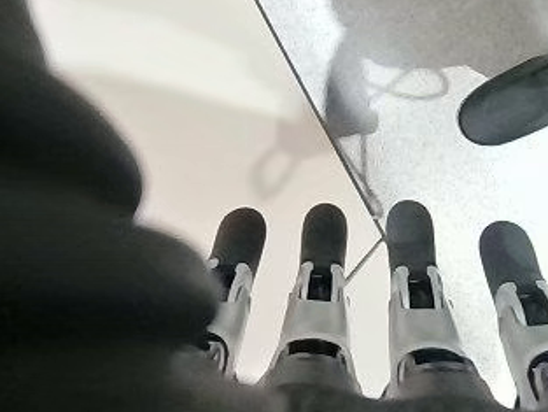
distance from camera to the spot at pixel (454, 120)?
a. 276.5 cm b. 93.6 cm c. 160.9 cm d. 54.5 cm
d. 54.5 cm
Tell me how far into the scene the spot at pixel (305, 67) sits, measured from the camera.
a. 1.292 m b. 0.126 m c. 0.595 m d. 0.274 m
c. 0.595 m
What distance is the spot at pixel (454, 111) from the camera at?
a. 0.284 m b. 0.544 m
b. 0.544 m
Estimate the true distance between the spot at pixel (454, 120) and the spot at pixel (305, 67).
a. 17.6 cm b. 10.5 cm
a. 17.6 cm
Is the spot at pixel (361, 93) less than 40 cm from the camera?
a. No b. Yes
a. No
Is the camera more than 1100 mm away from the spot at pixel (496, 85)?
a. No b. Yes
a. No
